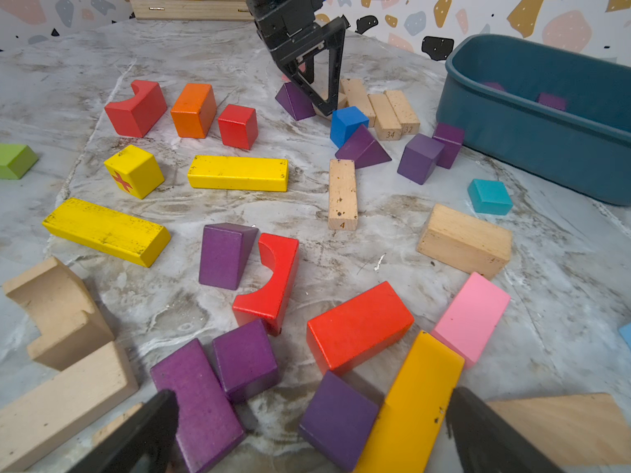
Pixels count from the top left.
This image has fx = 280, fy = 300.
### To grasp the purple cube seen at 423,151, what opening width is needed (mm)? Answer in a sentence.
Measured across, the purple cube seen at 423,151 comes to 32 millimetres.

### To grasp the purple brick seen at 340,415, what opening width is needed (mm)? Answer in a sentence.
Measured across, the purple brick seen at 340,415 comes to 30 millimetres.

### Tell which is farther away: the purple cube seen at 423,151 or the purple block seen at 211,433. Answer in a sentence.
Of the purple cube seen at 423,151 and the purple block seen at 211,433, the one with the larger depth is the purple cube.

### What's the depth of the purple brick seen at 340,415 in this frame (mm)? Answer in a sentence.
Seen from the camera, the purple brick seen at 340,415 lies at a depth of 132 millimetres.

